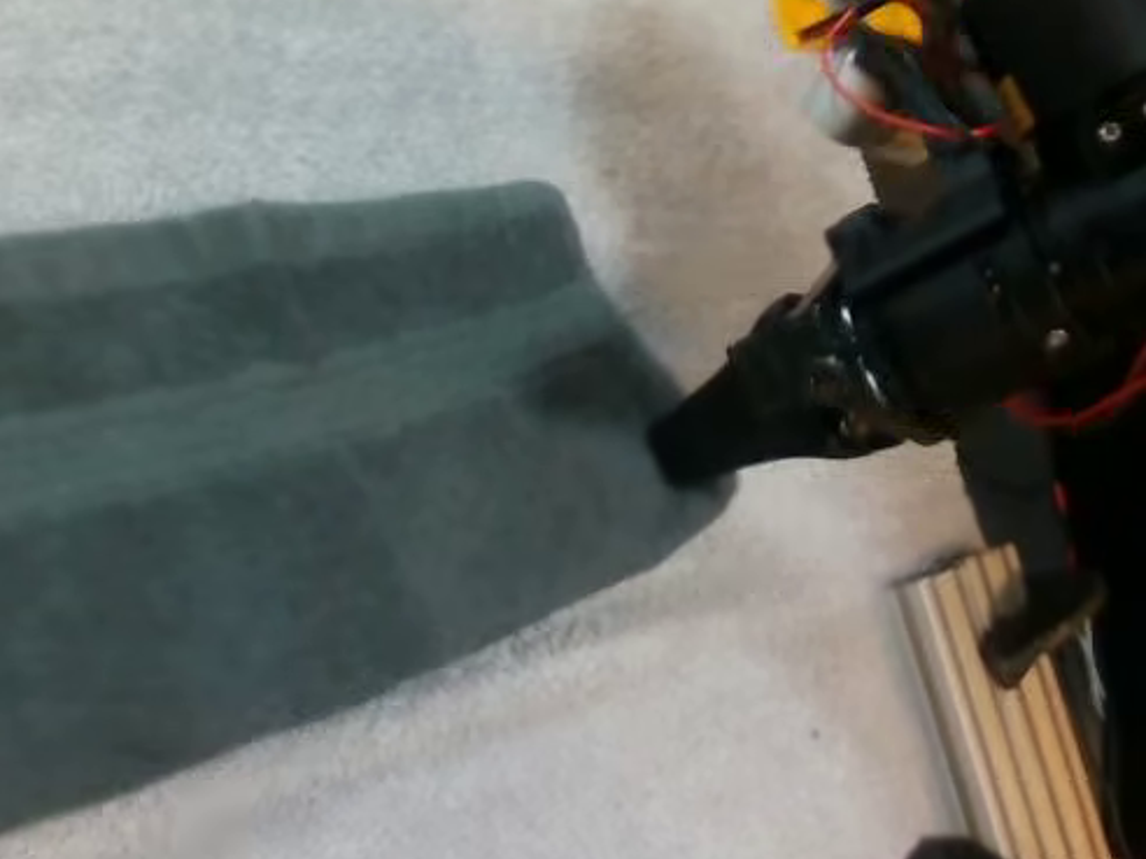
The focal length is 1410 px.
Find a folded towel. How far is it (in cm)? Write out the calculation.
Pixel: (166, 492)
Edges: (126, 227), (305, 719)
Span in pixels = √((305 − 126)² + (719 − 227)²) = 524 px
Physical span ≈ 13.6 cm
Depth = focal length × physical span / span in pixels = 1410 × 13.6 / 524 = 36.6 cm
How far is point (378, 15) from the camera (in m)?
0.442
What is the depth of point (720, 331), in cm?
53.4
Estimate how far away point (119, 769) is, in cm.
33.4
